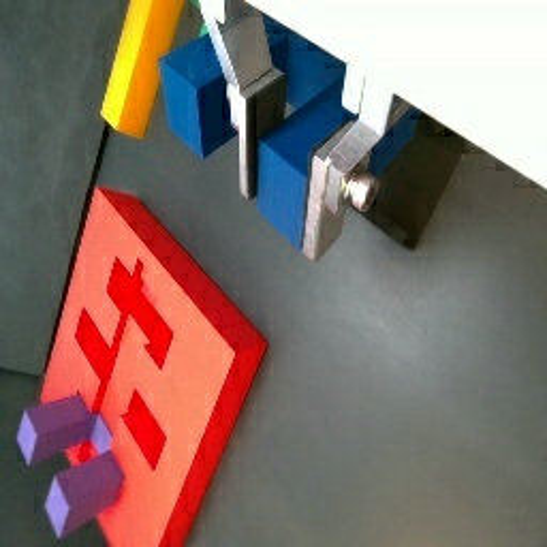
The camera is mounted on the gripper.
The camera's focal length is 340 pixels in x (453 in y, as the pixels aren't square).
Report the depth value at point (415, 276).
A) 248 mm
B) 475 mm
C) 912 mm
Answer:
A) 248 mm
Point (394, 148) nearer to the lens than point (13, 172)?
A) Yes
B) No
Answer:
A) Yes
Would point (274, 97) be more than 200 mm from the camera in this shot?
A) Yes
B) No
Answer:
B) No
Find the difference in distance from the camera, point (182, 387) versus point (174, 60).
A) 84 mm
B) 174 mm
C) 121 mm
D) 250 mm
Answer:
C) 121 mm
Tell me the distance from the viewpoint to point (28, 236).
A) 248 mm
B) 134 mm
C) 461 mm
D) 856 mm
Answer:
C) 461 mm
